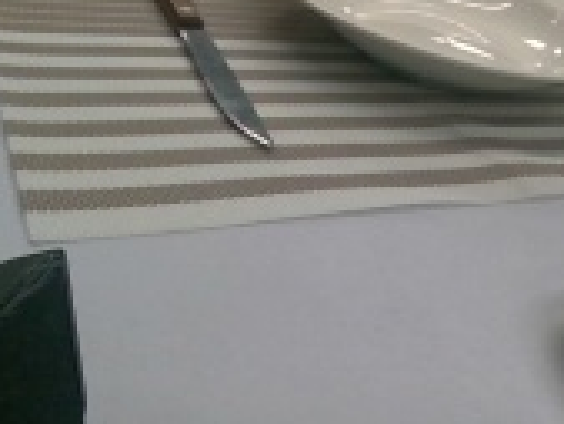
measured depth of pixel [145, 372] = 18.5 cm.
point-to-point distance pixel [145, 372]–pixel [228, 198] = 8.3 cm.
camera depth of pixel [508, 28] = 42.9 cm.
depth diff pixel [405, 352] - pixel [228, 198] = -4.9 cm.
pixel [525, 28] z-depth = 42.6 cm.
